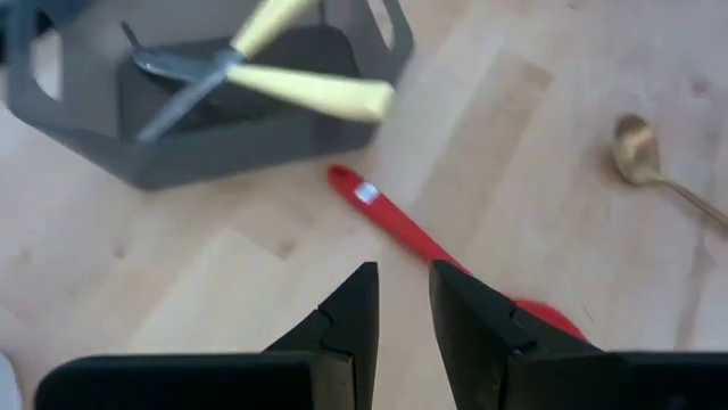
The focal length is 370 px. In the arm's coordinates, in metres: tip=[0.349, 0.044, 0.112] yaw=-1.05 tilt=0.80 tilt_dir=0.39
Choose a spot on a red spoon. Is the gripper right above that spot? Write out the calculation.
Red spoon: at (397, 222)
Going straight down, the gripper lands at: (357, 328)
Error right in the image ≈ 0.023 m
Error up in the image ≈ 0.062 m
Image right, in the arm's axes = (cos(yaw), sin(yaw)) = (cos(-1.05), sin(-1.05)) = (0.498, -0.867)
Image up, in the arm's axes = (-sin(yaw), cos(yaw)) = (0.867, 0.498)
Move = error right × image right + error up × image up = 0.023 × (0.498, -0.867) + 0.062 × (0.867, 0.498) = (0.065, 0.011) m
New position = tip + move = (0.349, 0.044) + (0.065, 0.011) = (0.414, 0.055) m
Length of the move = √(0.065² + 0.011²) = 0.066 m
Lined up (within 0.02 m)? 0.066 ≥ 0.02, so no
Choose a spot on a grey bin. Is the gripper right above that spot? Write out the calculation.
Grey bin: at (216, 148)
Going straight down, the gripper lands at: (357, 328)
Error right in the image ≈ -0.086 m
Error up in the image ≈ 0.090 m
Image right, in the arm's axes = (cos(yaw), sin(yaw)) = (cos(-1.05), sin(-1.05)) = (0.498, -0.867)
Image up, in the arm's axes = (-sin(yaw), cos(yaw)) = (0.867, 0.498)
Move = error right × image right + error up × image up = -0.086 × (0.498, -0.867) + 0.090 × (0.867, 0.498) = (0.035, 0.119) m
New position = tip + move = (0.349, 0.044) + (0.035, 0.119) = (0.384, 0.163) m
Length of the move = √(0.035² + 0.119²) = 0.124 m
Lined up (within 0.02 m)? 0.124 ≥ 0.02, so no
